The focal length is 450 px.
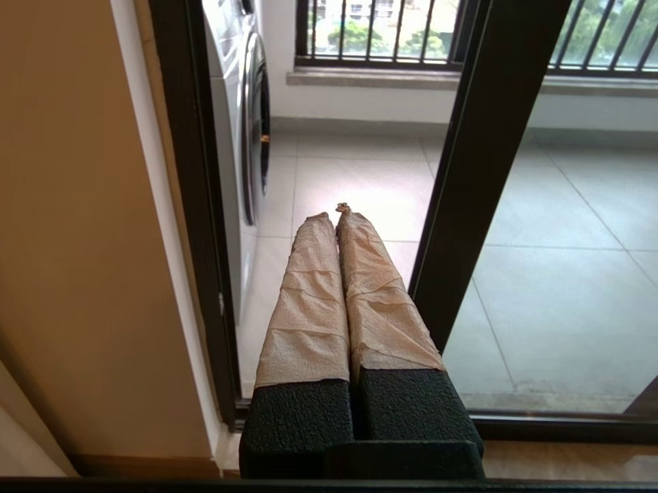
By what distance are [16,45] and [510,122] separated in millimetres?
533

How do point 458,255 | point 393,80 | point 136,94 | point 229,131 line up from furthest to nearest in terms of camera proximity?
point 393,80, point 229,131, point 458,255, point 136,94

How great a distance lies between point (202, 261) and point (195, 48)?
1.063 ft

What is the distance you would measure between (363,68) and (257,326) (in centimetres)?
153.8

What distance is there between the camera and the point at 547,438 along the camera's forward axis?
1079mm

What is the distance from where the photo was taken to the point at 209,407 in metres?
0.90

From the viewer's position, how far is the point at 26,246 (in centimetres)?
58.3

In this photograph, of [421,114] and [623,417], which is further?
[421,114]

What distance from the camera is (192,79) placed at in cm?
51.4

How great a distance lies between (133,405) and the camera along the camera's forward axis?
0.84m

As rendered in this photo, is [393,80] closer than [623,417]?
No

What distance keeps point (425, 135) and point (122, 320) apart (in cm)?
195.6

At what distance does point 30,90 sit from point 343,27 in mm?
2006

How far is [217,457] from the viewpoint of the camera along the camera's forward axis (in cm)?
95.3

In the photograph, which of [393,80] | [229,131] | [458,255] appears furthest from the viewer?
[393,80]

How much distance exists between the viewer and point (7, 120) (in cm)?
46.2

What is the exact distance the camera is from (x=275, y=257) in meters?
1.58

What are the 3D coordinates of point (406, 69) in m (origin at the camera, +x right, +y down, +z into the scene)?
(0.381, -0.887, 2.274)

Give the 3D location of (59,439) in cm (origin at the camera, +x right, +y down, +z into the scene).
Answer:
(-61.5, 44.1, 96.3)

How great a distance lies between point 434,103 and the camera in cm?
222.5

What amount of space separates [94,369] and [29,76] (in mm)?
535

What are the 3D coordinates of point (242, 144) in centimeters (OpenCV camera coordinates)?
(-20.2, -23.6, 102.5)
